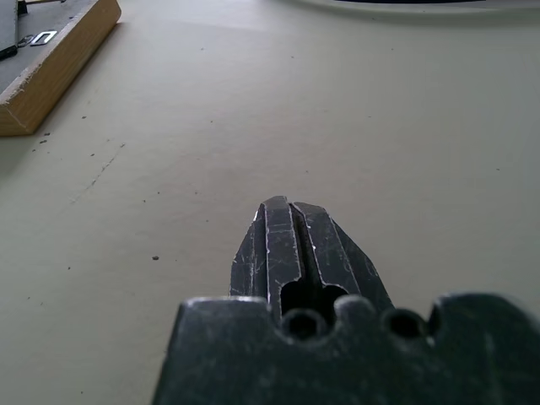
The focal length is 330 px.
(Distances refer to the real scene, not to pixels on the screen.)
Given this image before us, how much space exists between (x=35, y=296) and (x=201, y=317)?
0.103 m

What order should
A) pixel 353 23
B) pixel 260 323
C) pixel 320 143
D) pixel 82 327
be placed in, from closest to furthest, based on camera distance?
pixel 260 323 < pixel 82 327 < pixel 320 143 < pixel 353 23

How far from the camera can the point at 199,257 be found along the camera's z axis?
0.126 metres

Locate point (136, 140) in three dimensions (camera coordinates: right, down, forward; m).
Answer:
(-0.069, -0.033, 0.178)

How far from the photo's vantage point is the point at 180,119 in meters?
0.185

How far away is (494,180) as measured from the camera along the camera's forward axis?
0.131 metres

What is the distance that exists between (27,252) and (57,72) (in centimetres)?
12.1

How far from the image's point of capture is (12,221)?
15.4cm

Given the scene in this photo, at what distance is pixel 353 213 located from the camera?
0.129 m

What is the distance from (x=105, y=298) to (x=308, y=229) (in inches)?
3.41

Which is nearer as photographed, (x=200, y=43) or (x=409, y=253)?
(x=409, y=253)

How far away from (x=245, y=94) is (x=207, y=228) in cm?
9.5

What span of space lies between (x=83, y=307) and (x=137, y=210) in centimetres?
4.4

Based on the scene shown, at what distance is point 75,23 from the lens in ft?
0.729

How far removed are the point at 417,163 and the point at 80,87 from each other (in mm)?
203

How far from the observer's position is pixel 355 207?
13.1 cm

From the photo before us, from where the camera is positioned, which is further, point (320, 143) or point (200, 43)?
point (200, 43)

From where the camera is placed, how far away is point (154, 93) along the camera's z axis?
0.677 feet

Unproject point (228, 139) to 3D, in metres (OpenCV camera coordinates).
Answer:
(-0.019, -0.032, 0.169)

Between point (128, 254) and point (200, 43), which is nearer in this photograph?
point (128, 254)

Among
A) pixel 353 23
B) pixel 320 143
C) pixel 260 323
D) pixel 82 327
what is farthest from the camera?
pixel 353 23

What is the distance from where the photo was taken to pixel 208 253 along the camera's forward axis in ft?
0.414

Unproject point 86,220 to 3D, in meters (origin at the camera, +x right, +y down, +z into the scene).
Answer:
(-0.080, 0.008, 0.147)
